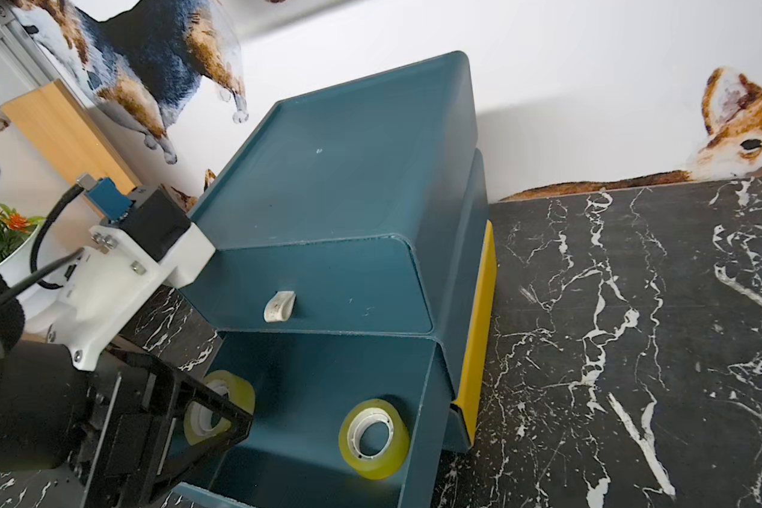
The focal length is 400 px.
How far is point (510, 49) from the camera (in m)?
0.44
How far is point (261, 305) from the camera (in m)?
0.28
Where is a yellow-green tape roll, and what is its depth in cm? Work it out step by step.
Position in the image: (373, 411)
Opposite edges: (342, 457), (403, 424)
Size in the image = sqrt((403 - 342)^2 + (457 - 424)^2) = 69 px
Real size: about 4.8 cm
Distance from the camera = focal length * real size / size in the image = 400 * 4.8 / 69 = 27.8 cm
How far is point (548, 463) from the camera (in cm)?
32.1
